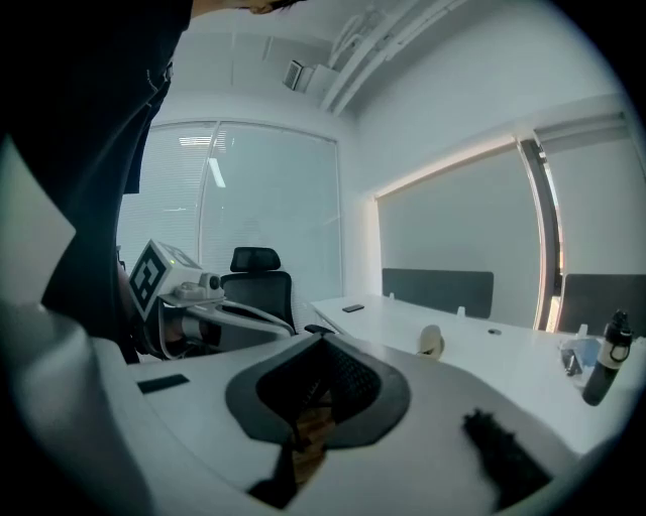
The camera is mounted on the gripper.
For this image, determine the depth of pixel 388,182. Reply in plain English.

Pixel 388,182 appears at a camera distance of 1161 millimetres.

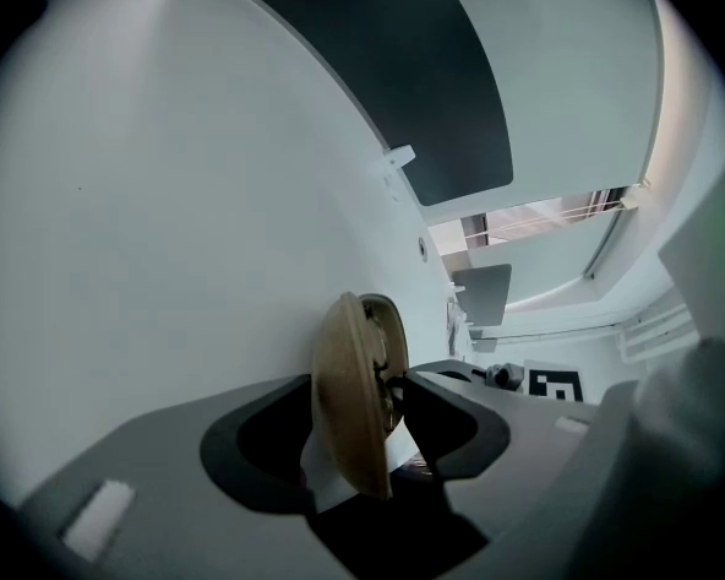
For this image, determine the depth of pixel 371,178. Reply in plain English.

Pixel 371,178 appears at a camera distance of 242 millimetres.

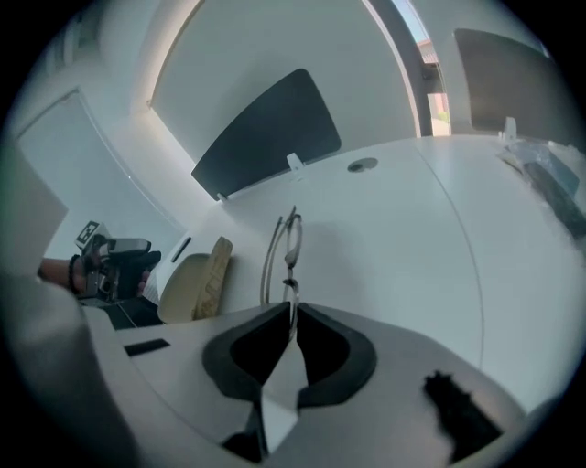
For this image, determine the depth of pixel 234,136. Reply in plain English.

Pixel 234,136 appears at a camera distance of 400 millimetres.

